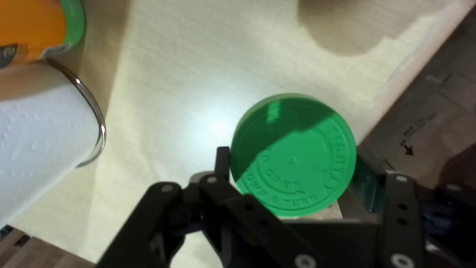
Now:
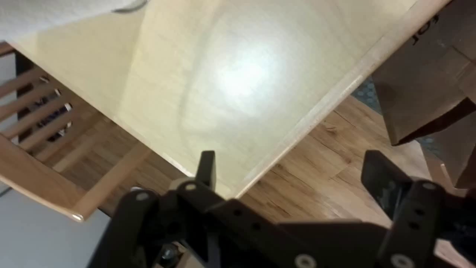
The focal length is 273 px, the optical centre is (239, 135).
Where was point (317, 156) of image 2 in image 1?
hidden
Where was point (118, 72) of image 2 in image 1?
[77, 214]
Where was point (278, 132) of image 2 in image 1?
hidden
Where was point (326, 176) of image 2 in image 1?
hidden
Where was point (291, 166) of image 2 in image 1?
hidden
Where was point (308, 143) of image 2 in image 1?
hidden
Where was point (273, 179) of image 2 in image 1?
hidden
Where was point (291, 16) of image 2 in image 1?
hidden
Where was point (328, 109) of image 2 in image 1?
hidden
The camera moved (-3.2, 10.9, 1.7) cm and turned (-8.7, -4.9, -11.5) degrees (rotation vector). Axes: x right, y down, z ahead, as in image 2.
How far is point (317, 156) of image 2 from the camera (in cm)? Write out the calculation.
In image 1: hidden, so can't triangulate
Depth by eye ≈ 137.4 cm
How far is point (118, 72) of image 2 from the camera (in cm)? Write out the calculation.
In image 1: (77, 214)
Lens distortion: small
Without the rotation = (77, 214) rotated by (8.7, 4.9, 11.5) degrees = (103, 139)
Parallax in y = 139 − 72 = 67 px
Pixels from centre = 139 − 135 = 4 px
Depth = (focal length × move down − pixels from centre × move ahead) ÷ parallax = (273 × 10.9 − 4 × 1.7) ÷ 67 = (2975.7 − 6.8) ÷ 67 = 2968.9 ÷ 67 = 44.3 cm
